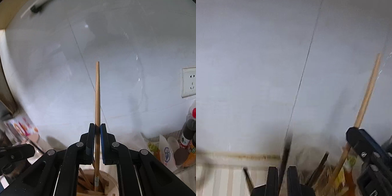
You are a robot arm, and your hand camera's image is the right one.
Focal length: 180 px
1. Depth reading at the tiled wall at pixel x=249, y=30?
24.2 cm
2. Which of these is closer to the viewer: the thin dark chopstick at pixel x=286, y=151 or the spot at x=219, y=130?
The spot at x=219, y=130
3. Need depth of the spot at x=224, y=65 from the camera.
27.2 cm
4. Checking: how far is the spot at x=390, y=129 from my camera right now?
43.8 cm
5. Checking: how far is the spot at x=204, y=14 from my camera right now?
21.3 cm
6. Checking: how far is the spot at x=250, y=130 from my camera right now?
37.8 cm
